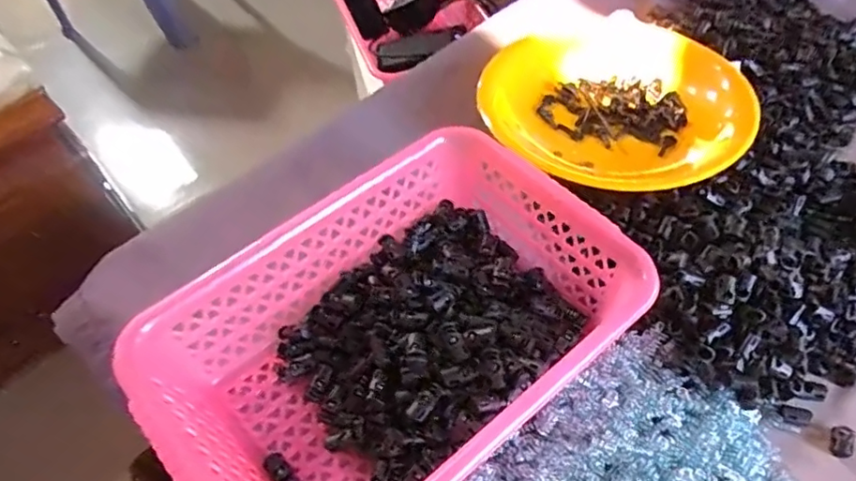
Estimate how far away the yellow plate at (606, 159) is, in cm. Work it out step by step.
Endpoints: (498, 52), (745, 154)
Actual size ≈ 25.9 cm
Apparent size = √((745 - 498)² + (154 - 52)²) = 267 px
Focal length ≈ 570 px
Depth = focal length × actual size / apparent size = 570 × 25.9 / 267 = 55.3 cm
